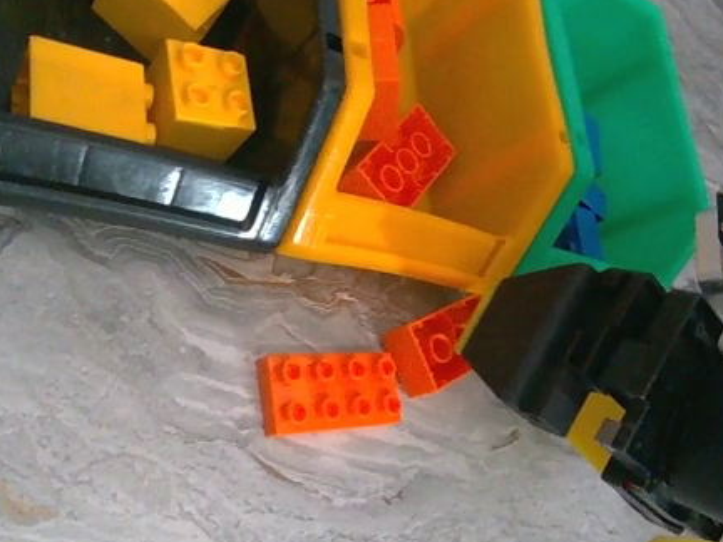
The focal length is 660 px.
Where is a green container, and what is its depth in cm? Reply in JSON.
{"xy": [613, 57], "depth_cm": 39.2}
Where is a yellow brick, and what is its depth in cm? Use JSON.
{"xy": [203, 109], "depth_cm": 23.2}
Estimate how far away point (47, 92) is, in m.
0.21
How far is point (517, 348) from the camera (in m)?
0.24
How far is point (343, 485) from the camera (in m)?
0.27
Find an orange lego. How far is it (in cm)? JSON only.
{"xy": [312, 392], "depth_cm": 26.3}
